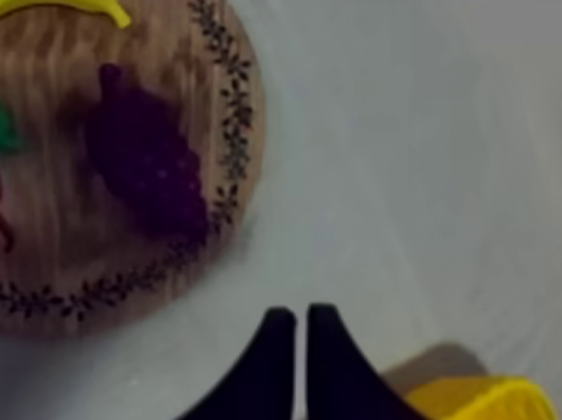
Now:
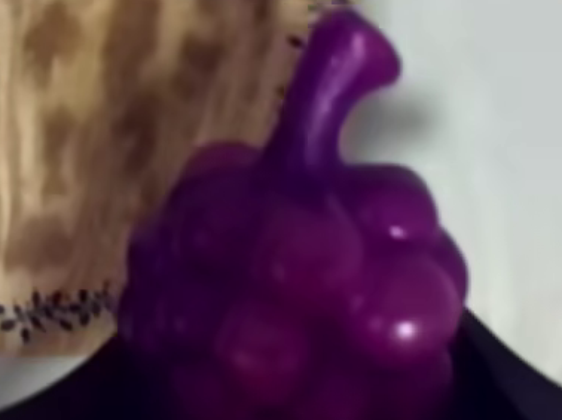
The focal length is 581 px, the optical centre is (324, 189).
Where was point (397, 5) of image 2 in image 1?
[277, 62]
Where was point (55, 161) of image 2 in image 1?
[87, 189]
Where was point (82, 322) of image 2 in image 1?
[122, 298]
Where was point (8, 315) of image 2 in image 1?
[66, 303]
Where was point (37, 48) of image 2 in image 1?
[65, 119]
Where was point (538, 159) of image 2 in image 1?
[390, 142]
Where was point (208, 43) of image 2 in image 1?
[172, 102]
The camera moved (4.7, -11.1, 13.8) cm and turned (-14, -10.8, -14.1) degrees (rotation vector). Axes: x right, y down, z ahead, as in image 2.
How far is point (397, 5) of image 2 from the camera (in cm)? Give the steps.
Match in image 1: (277, 62)
Lens distortion: too large to triangulate
Depth ~ 26.4 cm
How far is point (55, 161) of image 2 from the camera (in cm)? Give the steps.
Match in image 1: (87, 189)
Lens distortion: too large to triangulate
Depth ~ 24.2 cm
